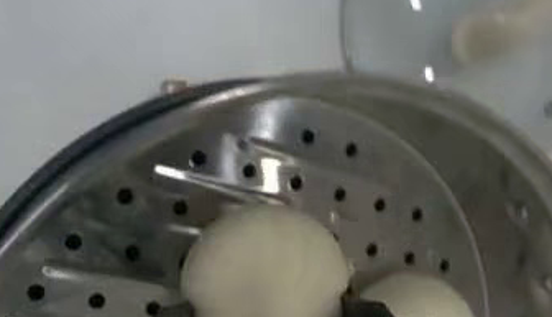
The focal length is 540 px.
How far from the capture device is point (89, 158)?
0.191m

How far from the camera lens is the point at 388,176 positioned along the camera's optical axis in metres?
0.275

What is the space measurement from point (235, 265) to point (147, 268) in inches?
1.54

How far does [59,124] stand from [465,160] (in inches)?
9.75

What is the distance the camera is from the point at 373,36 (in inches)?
17.32

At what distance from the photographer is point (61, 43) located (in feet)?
1.134

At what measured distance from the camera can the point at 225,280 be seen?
219 millimetres

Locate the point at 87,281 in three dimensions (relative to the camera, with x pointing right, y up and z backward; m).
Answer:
(-0.078, -0.051, -0.216)

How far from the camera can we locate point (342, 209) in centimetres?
26.7

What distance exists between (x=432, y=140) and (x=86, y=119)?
0.726ft

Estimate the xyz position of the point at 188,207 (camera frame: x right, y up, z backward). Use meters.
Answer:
(-0.038, -0.022, -0.233)

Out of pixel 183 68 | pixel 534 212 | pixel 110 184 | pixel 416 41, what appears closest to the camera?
pixel 110 184

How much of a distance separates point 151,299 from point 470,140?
0.150 meters

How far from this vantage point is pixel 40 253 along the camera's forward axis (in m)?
0.207

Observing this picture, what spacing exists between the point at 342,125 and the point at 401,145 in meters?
0.035

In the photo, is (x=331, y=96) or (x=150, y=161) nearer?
(x=331, y=96)

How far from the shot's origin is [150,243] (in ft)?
0.743

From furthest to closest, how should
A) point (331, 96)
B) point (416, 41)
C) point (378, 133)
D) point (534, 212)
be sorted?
point (416, 41)
point (378, 133)
point (534, 212)
point (331, 96)

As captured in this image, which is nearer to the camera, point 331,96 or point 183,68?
point 331,96

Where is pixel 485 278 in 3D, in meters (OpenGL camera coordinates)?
(0.112, -0.065, -0.294)

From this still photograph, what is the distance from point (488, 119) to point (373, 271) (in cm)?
10.7

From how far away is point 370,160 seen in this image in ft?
0.885

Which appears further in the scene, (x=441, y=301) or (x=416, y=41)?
(x=416, y=41)
